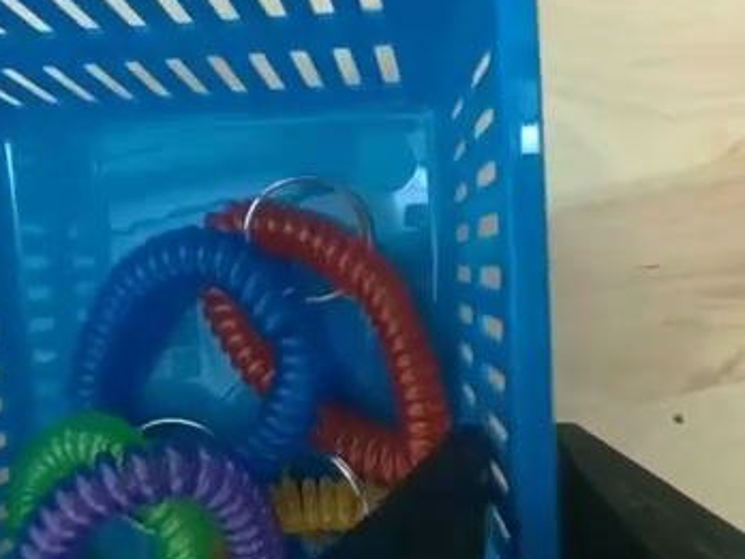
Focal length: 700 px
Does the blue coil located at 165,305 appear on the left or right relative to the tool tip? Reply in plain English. From what I can see, left.
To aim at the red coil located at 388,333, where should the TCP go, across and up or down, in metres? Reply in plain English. Shift 0.024m left and 0.009m up.
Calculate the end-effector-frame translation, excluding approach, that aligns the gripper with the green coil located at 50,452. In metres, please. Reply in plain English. Move the gripper 0.094m left and 0.016m down.
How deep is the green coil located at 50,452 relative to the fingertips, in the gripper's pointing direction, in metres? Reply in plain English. Something like 0.027m.
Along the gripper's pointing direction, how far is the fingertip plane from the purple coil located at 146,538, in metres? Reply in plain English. Around 0.025m to go.
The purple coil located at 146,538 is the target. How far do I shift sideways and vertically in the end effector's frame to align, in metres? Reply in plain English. Go 0.076m left and 0.036m down.
